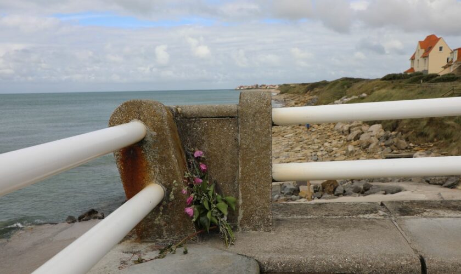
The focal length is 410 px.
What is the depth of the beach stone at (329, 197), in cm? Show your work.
Opposite edges: (321, 196), (338, 197)
Actual size ≈ 37.0 cm
Size in the image = sqrt((338 - 321)^2 + (197 - 196)^2) = 17 px
Distance = focal length * actual size / size in the image = 410 * 37.0 / 17 = 892.4 cm
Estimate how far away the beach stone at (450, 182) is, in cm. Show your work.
Opposite edges: (444, 182), (460, 182)
Actual size ≈ 31.1 cm
Size in the image = 460 - 444 = 16 px
Distance = focal length * actual size / size in the image = 410 * 31.1 / 16 = 796.9 cm
